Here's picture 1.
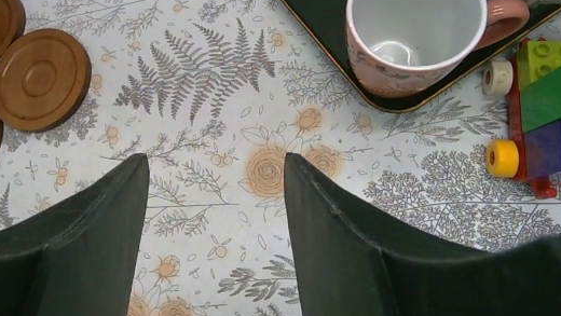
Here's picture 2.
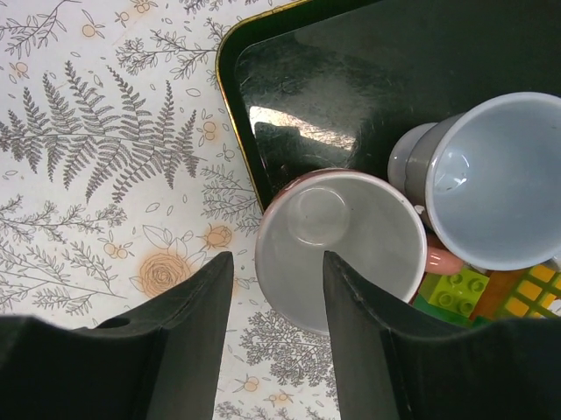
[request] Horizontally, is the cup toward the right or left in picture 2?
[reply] right
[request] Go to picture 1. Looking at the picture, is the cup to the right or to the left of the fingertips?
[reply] right
